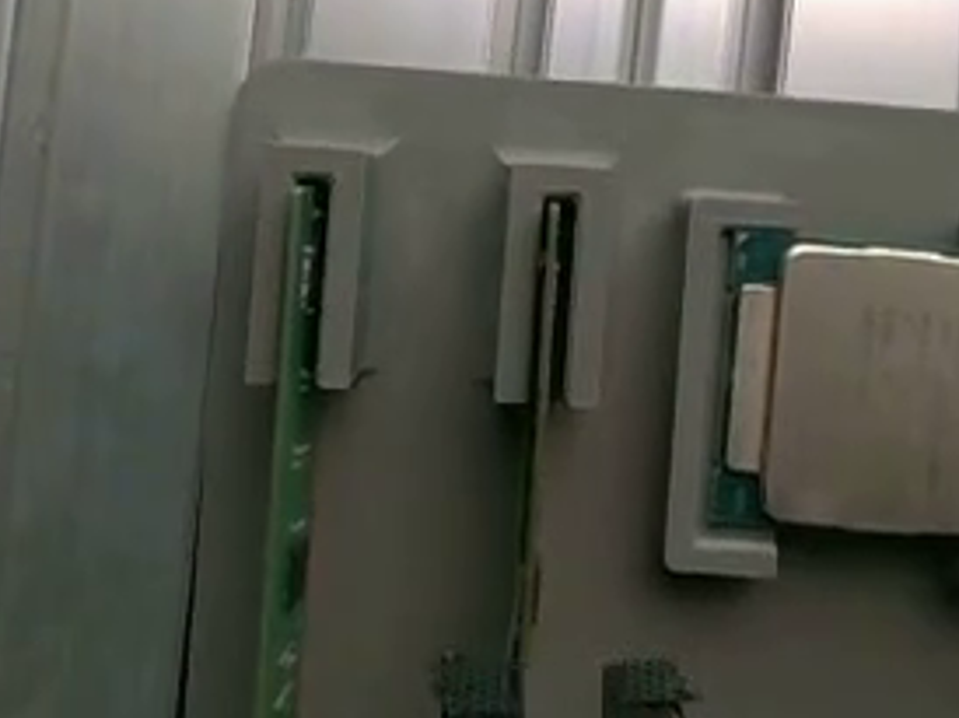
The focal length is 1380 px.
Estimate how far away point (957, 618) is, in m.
0.22
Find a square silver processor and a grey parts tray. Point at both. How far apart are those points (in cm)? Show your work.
Square silver processor: pixel (897, 341), depth ≈ 21.0 cm
Grey parts tray: pixel (911, 681), depth ≈ 22.2 cm
Gap across the image ≈ 5.7 cm
Depth gap = 22.2 - 21.0 = 1.2 cm
Distance = √(gap across the image² + depth gap²) = √(5.7² + 1.2²) = 5.8 cm
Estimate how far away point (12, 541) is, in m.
0.23
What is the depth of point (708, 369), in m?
0.21
